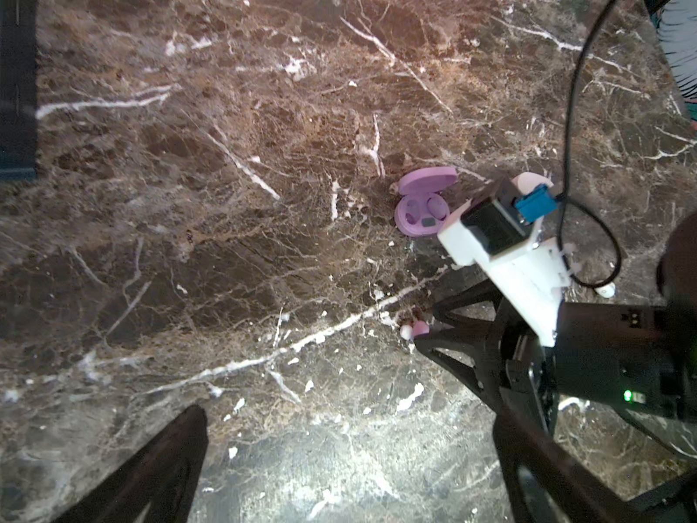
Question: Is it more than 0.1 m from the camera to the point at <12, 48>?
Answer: yes

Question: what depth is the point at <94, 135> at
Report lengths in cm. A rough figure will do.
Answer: It's about 24 cm away.

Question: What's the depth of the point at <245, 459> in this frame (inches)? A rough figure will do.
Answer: Close to 9 in.

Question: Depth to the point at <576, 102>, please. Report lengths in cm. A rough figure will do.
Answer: The camera is 44 cm from the point at <576, 102>.

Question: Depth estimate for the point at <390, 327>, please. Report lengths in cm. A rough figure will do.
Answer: The point at <390, 327> sits about 28 cm away.

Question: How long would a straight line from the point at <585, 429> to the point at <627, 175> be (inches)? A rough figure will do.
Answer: The distance is about 14 in.

